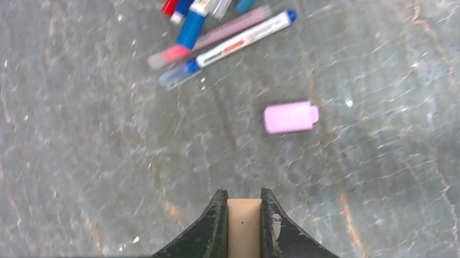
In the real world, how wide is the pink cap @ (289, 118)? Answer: 2.4 cm.
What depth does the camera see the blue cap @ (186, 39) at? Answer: 27.9 cm.
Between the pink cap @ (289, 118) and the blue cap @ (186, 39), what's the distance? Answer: 10.8 cm.
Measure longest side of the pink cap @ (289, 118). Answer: 4.8 cm.
